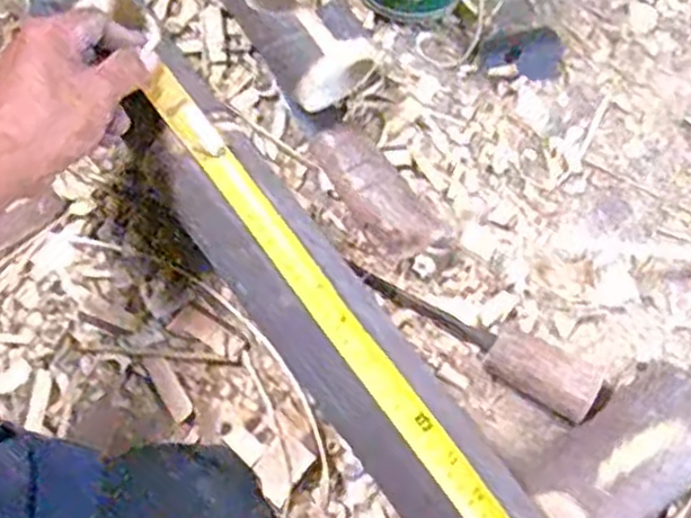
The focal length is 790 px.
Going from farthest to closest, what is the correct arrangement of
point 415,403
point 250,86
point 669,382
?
point 250,86, point 669,382, point 415,403

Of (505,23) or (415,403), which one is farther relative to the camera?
(505,23)

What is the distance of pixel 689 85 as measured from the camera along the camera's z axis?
24.22 inches

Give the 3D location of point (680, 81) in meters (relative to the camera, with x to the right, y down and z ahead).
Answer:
(0.265, -0.140, 0.617)

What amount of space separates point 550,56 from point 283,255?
0.921 ft

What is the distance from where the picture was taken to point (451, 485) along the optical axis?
1.520 feet

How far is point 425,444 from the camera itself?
46.9cm

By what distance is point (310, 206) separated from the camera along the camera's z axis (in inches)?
23.15

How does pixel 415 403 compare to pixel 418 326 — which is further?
pixel 418 326

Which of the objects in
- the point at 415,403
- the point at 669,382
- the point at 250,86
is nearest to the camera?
the point at 415,403

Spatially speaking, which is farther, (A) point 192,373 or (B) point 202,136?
(A) point 192,373

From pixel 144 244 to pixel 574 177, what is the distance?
0.32m

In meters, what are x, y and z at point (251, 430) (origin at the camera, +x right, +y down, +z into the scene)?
(-0.066, 0.122, 0.560)

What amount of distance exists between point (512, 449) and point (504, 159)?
216 millimetres

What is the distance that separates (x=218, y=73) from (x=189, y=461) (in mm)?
285

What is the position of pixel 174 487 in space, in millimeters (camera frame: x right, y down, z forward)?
(-119, 158, 550)

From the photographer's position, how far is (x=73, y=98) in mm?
460

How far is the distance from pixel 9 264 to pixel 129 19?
0.20 metres

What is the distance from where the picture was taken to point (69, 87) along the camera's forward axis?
0.46 m

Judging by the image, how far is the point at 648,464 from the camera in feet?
1.68

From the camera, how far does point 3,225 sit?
562 mm

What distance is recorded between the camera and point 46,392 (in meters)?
0.56

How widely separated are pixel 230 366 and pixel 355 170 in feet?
0.55
